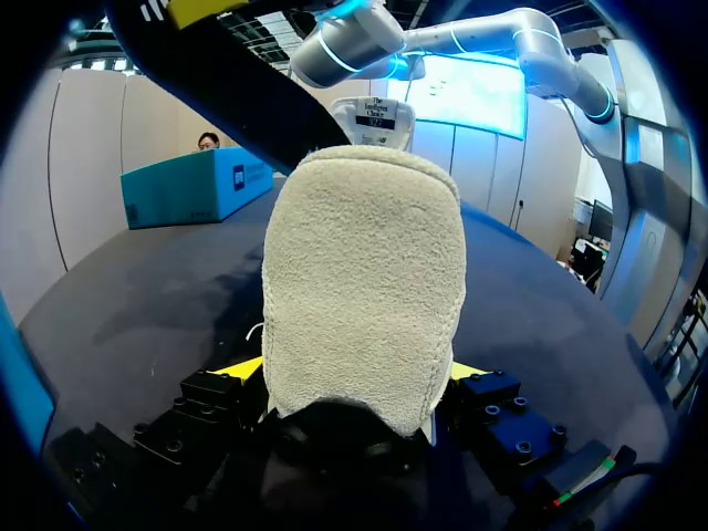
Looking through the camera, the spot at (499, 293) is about 223 millimetres away.
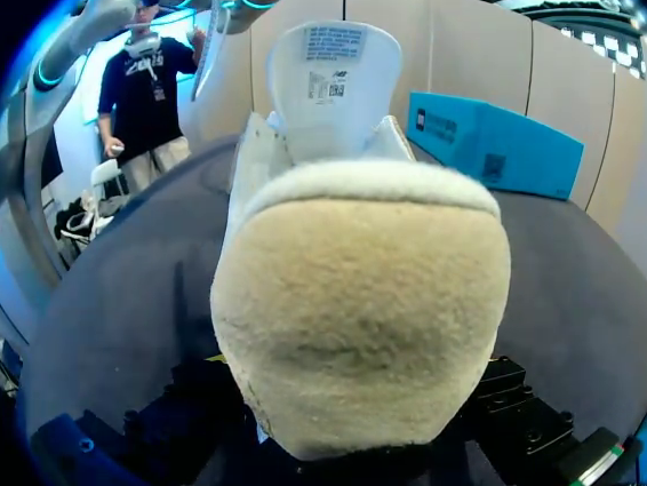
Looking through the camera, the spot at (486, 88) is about 1204 millimetres away.
